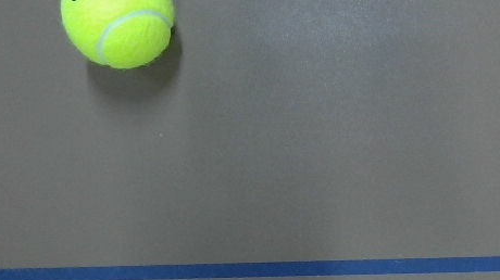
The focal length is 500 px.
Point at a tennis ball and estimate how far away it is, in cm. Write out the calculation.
Position in the image: (117, 9)
Opposite edges: (61, 13), (174, 13)
Apparent span = 174 - 61 = 113 px
Actual span ≈ 6.7 cm
Distance = focal length · actual span / apparent span = 500 · 6.7 / 113 = 29.6 cm
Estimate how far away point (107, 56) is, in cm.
31.4
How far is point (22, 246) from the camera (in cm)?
35.8
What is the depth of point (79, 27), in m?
0.303
